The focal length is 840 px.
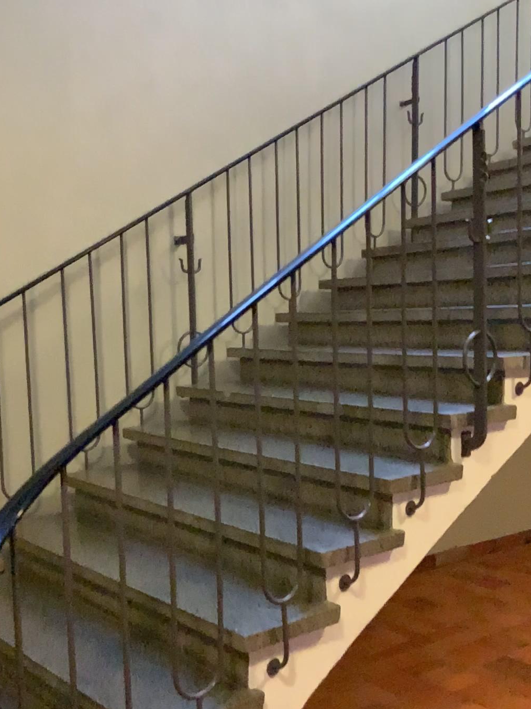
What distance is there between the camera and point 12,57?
3.57m

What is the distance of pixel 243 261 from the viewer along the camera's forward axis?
437 cm

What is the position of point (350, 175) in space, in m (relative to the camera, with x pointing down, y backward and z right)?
(-1.00, -4.78, 0.47)

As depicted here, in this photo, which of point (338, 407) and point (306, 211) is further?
point (306, 211)

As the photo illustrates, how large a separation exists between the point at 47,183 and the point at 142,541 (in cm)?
168

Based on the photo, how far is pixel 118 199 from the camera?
3916 millimetres

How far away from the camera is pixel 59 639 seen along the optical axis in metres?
2.45

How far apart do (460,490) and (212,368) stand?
5.42 feet

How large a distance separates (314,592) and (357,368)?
1002mm

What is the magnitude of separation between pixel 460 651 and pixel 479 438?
5.41 feet

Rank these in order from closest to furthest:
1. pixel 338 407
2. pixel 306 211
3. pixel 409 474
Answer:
pixel 409 474 < pixel 338 407 < pixel 306 211

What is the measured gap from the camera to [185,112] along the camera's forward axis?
163 inches

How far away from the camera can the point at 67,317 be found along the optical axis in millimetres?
3747

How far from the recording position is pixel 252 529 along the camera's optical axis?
2799 millimetres

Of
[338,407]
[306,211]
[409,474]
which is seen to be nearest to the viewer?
[409,474]

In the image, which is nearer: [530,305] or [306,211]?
[530,305]

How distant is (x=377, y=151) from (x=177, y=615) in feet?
10.7

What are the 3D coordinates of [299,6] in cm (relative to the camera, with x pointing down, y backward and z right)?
(-184, -458, 18)

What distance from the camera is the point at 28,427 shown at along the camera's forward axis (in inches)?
144

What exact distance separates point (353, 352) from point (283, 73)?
78.1 inches

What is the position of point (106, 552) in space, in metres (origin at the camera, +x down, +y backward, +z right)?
(0.71, -2.94, -0.57)

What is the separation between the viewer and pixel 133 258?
13.0 feet
